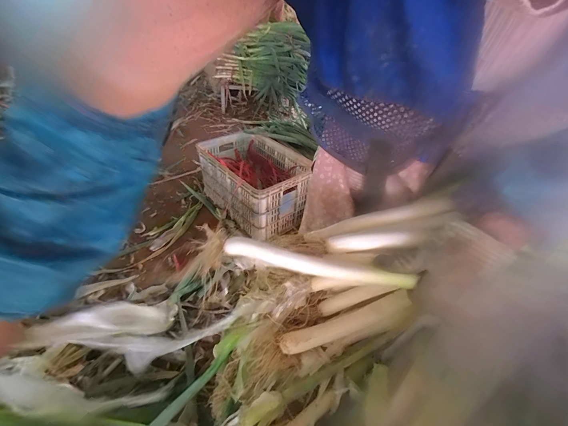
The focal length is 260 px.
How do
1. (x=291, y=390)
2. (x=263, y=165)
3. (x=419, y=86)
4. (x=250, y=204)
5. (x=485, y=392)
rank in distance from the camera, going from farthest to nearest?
1. (x=263, y=165)
2. (x=250, y=204)
3. (x=291, y=390)
4. (x=485, y=392)
5. (x=419, y=86)

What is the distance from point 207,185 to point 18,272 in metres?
1.12

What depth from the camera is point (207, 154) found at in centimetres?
134.2

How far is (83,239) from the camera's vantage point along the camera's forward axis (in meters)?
0.26

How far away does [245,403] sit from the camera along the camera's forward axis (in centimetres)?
35.9

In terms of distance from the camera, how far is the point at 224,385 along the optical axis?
0.49m

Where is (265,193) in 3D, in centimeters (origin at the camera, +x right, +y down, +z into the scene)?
(-7.0, -7.3, 100.5)

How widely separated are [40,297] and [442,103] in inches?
15.81

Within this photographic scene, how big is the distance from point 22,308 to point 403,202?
18.67 inches

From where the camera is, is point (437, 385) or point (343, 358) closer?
point (437, 385)

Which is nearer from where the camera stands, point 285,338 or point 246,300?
point 285,338

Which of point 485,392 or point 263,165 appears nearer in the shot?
point 485,392

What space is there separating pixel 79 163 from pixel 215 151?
1200 mm

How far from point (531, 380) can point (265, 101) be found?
89.41 inches

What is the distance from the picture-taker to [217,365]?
428mm

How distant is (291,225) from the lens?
49.09 inches

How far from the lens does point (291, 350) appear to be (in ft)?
1.15

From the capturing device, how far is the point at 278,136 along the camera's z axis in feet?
4.71

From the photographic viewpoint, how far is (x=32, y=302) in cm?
25.7

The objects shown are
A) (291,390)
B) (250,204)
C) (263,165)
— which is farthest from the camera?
(263,165)

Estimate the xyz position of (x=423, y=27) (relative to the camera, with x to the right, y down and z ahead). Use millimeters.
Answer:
(85, -112, 159)

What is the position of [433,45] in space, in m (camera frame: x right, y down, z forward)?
(0.093, -0.105, 0.164)

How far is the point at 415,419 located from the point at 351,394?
78mm
